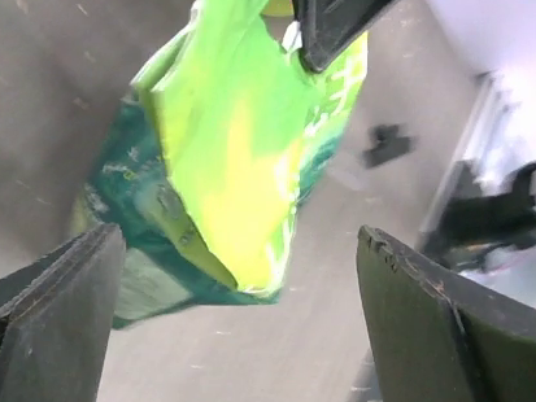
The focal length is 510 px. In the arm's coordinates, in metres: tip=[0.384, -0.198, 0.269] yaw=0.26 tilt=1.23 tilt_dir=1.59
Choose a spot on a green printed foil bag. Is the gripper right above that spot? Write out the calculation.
Green printed foil bag: at (226, 131)
Spot straight below the gripper: (34, 282)
Gap right in the picture ≈ 0.025 m
Gap up in the picture ≈ 0.052 m
Picture right, in the arm's axes = (cos(yaw), sin(yaw)) = (cos(0.26), sin(0.26)) = (0.966, 0.257)
Picture up, in the arm's axes = (-sin(yaw), cos(yaw)) = (-0.257, 0.966)
Move = gap right × picture right + gap up × picture up = 0.025 × (0.966, 0.257) + 0.052 × (-0.257, 0.966) = (0.011, 0.057) m
Goal = tip + move = (0.384, -0.198) + (0.011, 0.057) = (0.395, -0.141) m
Length of the move = √(0.011² + 0.057²) = 0.058 m
Lined up (within 0.02 m)? 0.058 ≥ 0.02, so no
